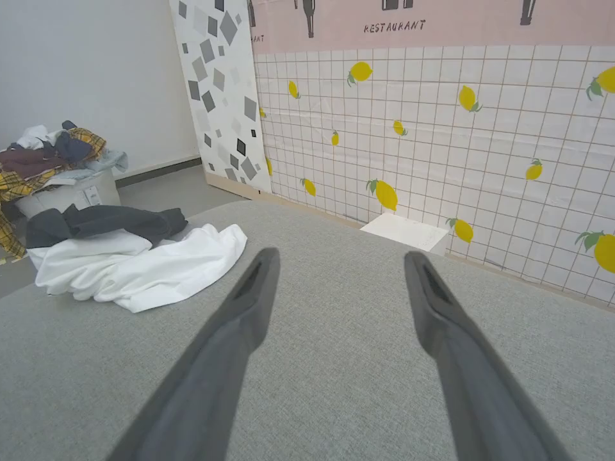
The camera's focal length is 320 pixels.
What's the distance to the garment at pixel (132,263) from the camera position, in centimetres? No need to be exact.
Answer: 36 cm
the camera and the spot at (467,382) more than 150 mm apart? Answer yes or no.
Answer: no
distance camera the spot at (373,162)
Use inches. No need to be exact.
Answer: 39 in
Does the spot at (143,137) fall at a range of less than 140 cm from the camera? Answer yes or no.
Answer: no
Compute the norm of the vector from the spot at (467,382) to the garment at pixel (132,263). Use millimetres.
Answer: 378 mm
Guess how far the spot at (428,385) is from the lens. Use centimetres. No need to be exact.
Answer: 24 cm
